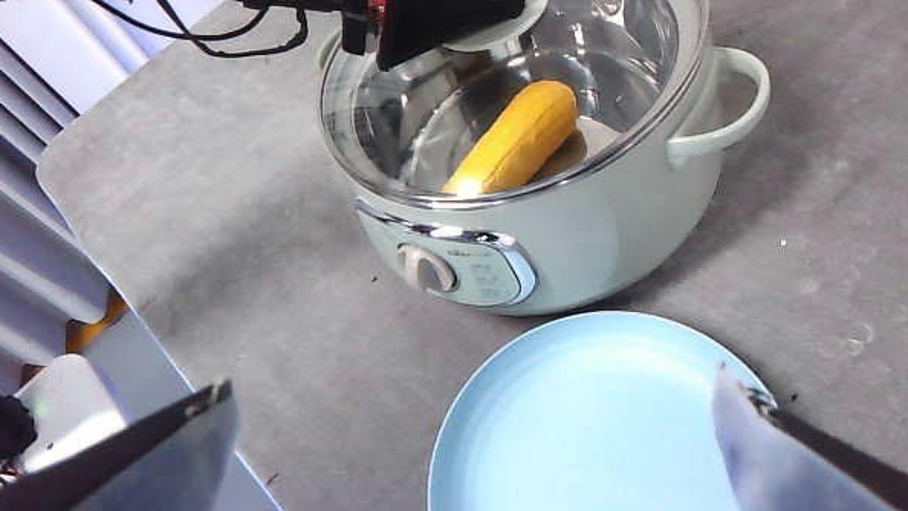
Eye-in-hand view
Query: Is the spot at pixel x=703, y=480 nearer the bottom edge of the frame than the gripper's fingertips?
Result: Yes
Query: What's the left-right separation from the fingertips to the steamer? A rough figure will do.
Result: Right by 6 cm
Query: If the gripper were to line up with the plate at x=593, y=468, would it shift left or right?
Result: Right
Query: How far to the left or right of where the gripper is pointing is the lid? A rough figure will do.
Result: Right by 10 cm
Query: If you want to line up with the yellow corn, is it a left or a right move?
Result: Right
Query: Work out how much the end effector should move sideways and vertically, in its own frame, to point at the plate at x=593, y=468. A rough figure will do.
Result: Right by 6 cm, down by 18 cm
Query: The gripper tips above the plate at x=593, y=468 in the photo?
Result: Yes
